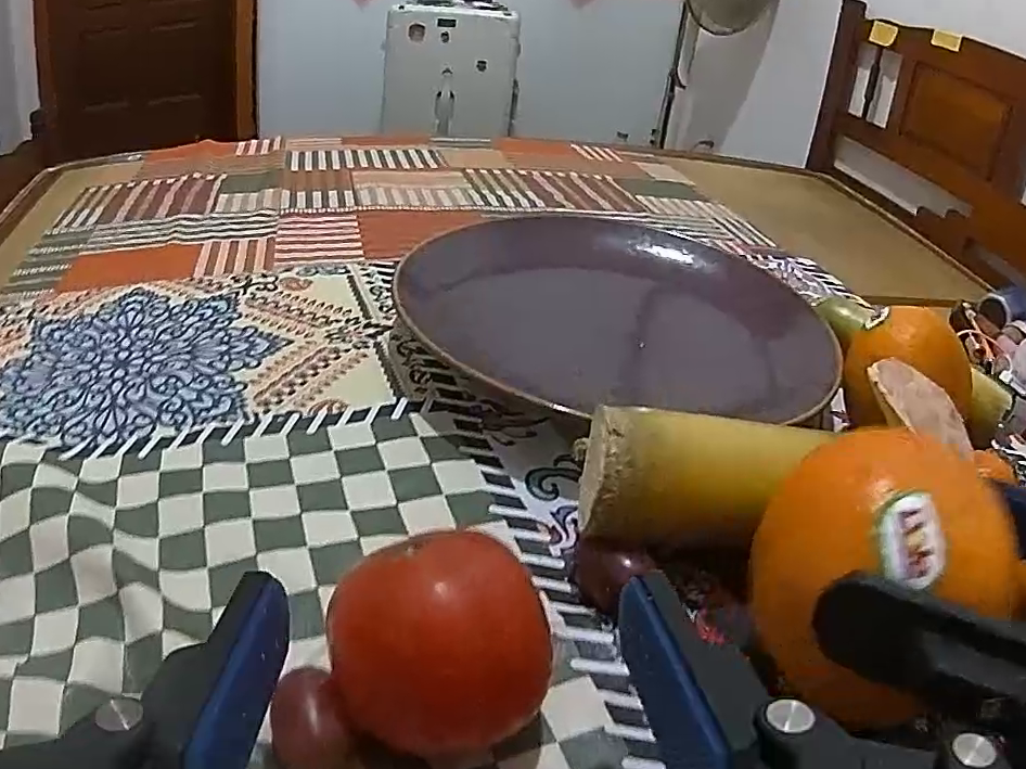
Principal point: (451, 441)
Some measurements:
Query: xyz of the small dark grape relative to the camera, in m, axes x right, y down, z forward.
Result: (-0.030, 0.065, 0.126)
